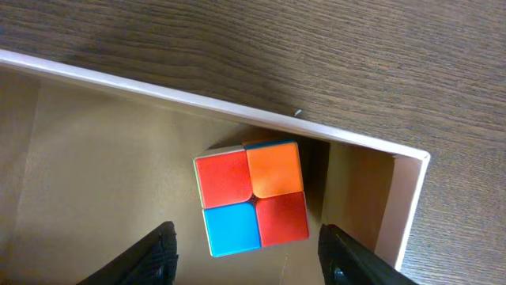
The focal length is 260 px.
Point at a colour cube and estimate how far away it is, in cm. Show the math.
Pixel: (248, 174)
Opposite edges: (201, 205), (302, 187)
Apparent span = √((302 − 201)² + (205 − 187)²) = 103 px
Real span ≈ 4.9 cm
Depth = focal length × real span / apparent span = 260 × 4.9 / 103 = 12.4 cm
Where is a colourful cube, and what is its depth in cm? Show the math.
Pixel: (224, 181)
Opposite edges: (198, 181), (248, 172)
Apparent span = √((248 − 198)² + (181 − 172)²) = 51 px
Real span ≈ 2.4 cm
Depth = focal length × real span / apparent span = 260 × 2.4 / 51 = 12.2 cm
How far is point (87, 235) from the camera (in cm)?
17.0
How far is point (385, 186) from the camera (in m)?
0.091
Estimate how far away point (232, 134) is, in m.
0.172
